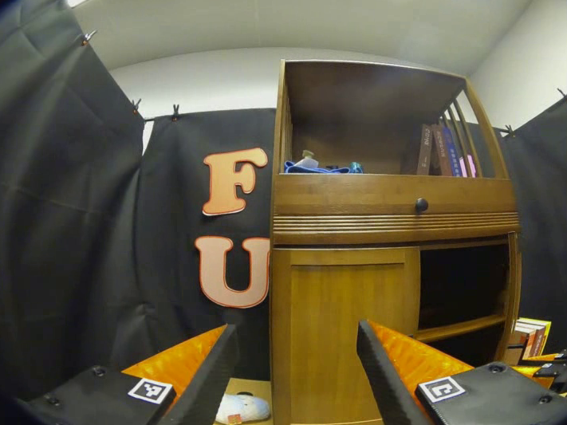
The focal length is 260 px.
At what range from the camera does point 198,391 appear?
0.244 feet

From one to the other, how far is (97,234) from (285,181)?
28.52 inches

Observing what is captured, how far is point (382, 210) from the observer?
17.48 inches

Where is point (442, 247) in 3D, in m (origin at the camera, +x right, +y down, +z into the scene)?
(0.307, 0.079, 0.420)

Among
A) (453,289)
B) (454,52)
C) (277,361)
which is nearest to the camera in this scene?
(277,361)

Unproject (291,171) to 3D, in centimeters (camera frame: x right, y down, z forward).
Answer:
(1.8, -10.6, 58.0)

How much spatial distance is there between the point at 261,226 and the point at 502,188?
0.798 m

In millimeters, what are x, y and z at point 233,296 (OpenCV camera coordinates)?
(-193, 361, 909)

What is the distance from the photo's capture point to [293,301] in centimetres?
42.4

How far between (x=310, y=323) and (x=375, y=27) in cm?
256.3

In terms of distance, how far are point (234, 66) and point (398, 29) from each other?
1.597m

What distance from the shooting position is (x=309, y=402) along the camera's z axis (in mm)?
372

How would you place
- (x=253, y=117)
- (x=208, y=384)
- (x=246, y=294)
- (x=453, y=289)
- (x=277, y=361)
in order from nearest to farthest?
1. (x=208, y=384)
2. (x=277, y=361)
3. (x=453, y=289)
4. (x=246, y=294)
5. (x=253, y=117)

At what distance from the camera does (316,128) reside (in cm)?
93.5

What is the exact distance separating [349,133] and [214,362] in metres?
0.975

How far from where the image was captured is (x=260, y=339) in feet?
2.881

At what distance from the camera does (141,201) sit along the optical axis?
0.993 meters

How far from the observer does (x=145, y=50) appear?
1.971 m

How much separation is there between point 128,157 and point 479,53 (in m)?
3.064

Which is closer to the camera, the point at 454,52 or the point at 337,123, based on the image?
the point at 337,123

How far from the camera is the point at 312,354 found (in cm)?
39.9

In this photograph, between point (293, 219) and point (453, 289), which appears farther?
point (453, 289)

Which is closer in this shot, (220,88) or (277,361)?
(277,361)
